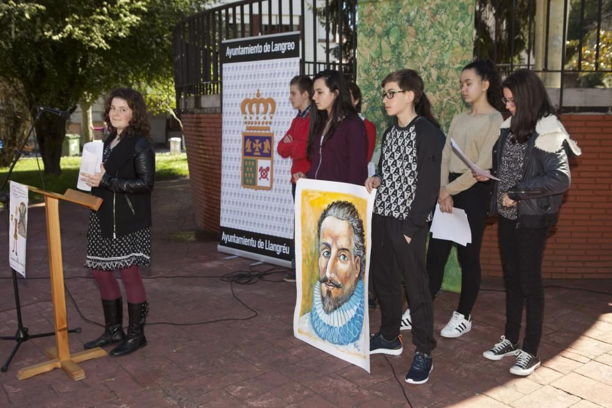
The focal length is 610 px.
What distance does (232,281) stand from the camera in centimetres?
636

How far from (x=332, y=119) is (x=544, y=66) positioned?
2.73 metres

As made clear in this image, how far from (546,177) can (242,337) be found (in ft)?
8.29

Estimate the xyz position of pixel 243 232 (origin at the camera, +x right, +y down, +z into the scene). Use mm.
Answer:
(-760, 341, 7352)

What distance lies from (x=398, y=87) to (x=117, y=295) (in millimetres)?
2520

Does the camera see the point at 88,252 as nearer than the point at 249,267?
Yes

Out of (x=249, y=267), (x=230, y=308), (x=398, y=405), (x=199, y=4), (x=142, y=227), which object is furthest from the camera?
(x=199, y=4)

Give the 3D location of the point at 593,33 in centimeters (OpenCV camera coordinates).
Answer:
(328, -194, 691)

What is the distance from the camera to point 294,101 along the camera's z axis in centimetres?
577

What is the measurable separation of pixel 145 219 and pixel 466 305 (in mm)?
2503

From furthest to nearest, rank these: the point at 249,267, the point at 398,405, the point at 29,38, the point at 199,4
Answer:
the point at 199,4 > the point at 29,38 > the point at 249,267 > the point at 398,405

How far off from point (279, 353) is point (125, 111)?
204cm

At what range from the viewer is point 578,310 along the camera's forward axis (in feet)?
17.4

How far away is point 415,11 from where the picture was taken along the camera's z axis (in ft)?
18.2

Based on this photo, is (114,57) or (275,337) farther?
(114,57)

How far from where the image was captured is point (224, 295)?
232 inches

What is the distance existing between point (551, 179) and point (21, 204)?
3.40m

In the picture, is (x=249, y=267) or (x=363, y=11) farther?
(x=249, y=267)

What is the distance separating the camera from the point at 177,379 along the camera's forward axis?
3.99 meters

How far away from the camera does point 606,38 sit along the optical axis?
22.9 ft

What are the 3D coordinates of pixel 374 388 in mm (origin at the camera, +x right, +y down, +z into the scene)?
(430, 1160, 3822)

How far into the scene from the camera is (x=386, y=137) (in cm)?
404

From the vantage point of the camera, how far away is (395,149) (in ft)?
12.9
